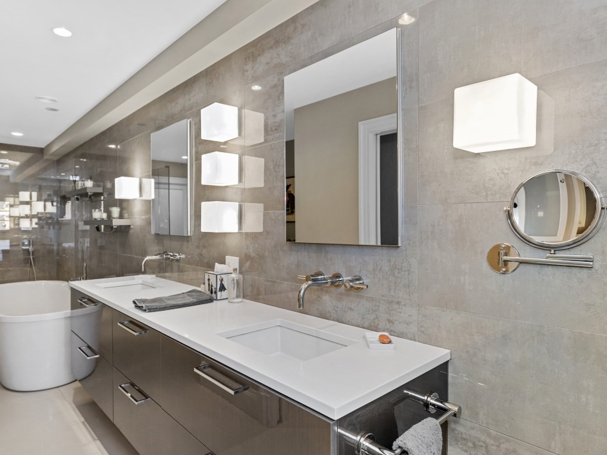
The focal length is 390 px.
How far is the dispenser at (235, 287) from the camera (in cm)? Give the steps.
Edge pixels: (235, 267), (235, 302)
Physical size ≈ 18.0 cm
Size in pixels = 302 − 267 = 35 px
Depth = focal length × physical size ÷ size in pixels = 390 × 18.0 ÷ 35 = 200.6 cm
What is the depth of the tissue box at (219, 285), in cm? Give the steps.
Edge pixels: (217, 272), (217, 300)
Physical size ≈ 15.7 cm
Size in pixels = 300 − 272 = 28 px
Depth = focal length × physical size ÷ size in pixels = 390 × 15.7 ÷ 28 = 218.7 cm
